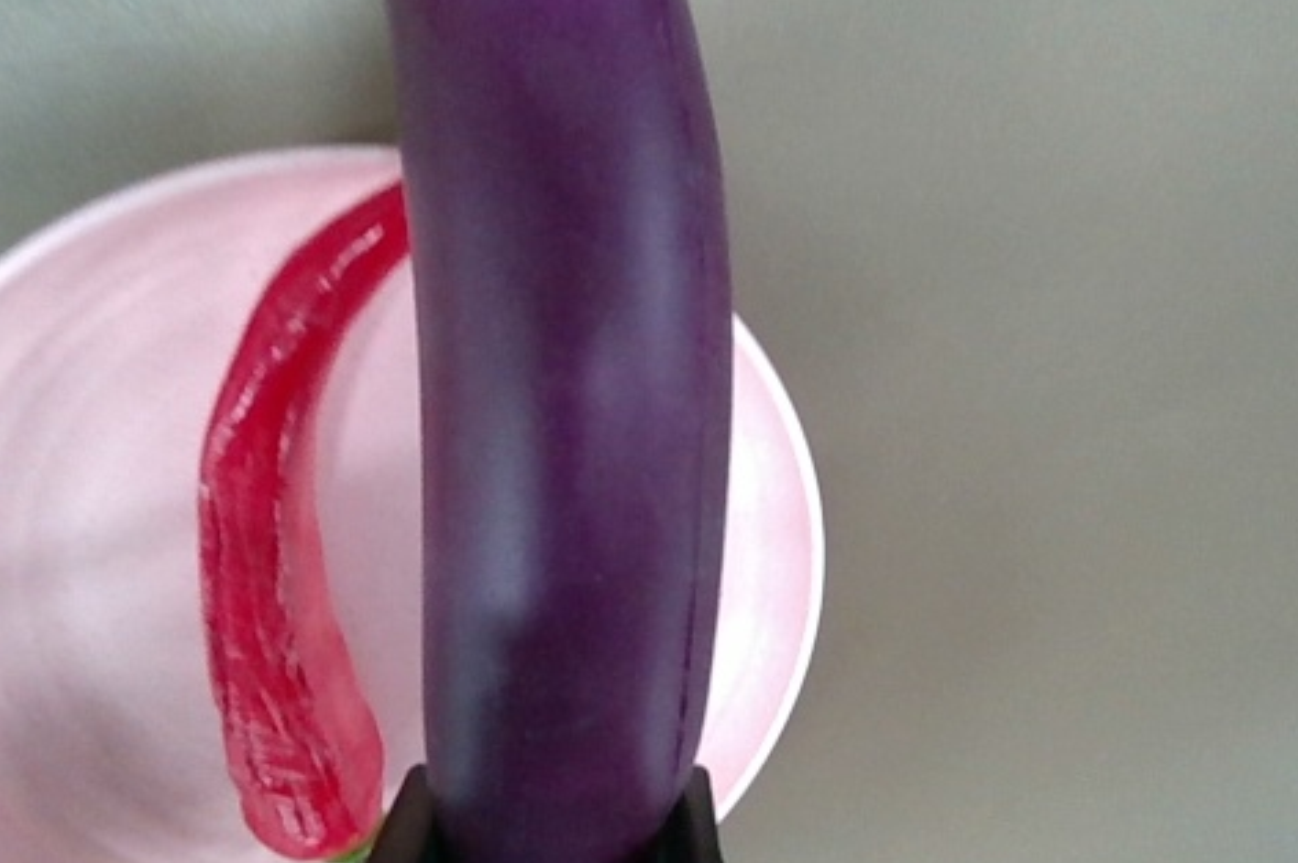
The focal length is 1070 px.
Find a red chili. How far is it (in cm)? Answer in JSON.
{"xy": [287, 578], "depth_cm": 22.0}
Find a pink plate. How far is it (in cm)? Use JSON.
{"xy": [12, 578], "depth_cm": 21.4}
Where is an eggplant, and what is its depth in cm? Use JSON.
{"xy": [562, 303], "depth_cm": 11.6}
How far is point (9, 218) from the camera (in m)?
0.202
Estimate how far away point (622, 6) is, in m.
0.115
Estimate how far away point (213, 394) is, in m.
0.216
